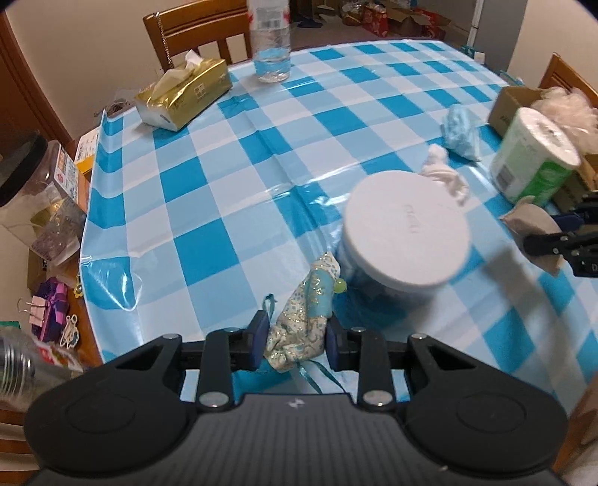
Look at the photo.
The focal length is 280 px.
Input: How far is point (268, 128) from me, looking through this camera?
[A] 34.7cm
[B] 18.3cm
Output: [A] 34.7cm
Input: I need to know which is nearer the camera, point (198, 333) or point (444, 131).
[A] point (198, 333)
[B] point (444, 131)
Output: [A] point (198, 333)
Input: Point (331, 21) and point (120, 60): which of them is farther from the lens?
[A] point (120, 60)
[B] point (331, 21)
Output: [B] point (331, 21)
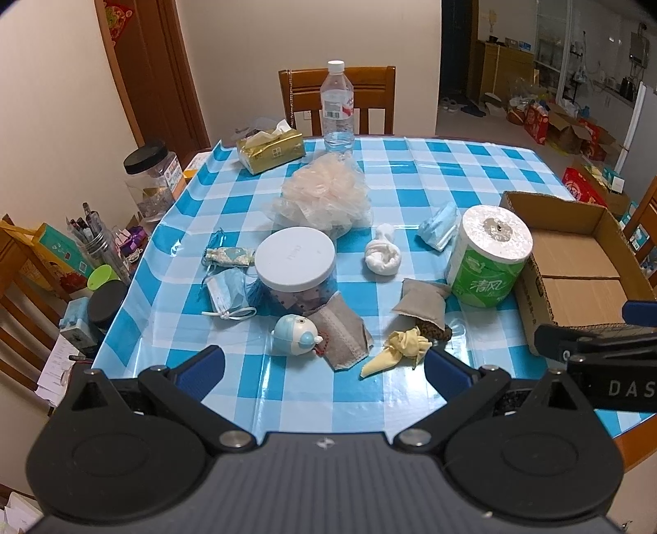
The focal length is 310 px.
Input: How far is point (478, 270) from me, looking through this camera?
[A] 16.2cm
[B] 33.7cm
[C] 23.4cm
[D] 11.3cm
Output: [B] 33.7cm
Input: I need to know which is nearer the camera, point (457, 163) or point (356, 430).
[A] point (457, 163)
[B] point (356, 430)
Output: [B] point (356, 430)
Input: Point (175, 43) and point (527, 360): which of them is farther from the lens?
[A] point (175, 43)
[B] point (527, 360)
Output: [A] point (175, 43)
